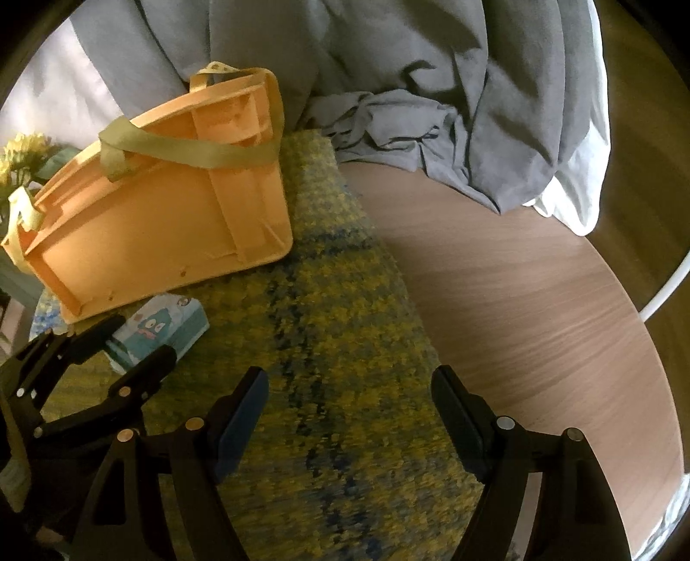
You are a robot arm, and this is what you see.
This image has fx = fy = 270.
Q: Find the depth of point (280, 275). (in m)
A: 0.21 meters
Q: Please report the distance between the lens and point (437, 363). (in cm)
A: 16 centimeters
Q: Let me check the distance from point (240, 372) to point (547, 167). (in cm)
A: 36 centimeters
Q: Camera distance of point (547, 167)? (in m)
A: 0.21 meters
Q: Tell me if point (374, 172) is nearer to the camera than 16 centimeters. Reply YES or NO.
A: NO
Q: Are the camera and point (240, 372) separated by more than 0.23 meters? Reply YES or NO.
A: NO
